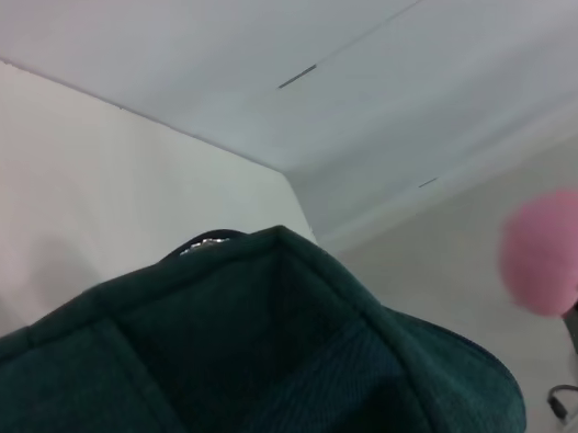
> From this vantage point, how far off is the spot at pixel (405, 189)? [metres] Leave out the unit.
1.291
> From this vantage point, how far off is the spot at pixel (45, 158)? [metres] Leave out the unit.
0.454
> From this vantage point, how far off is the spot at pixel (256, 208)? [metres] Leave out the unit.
0.764
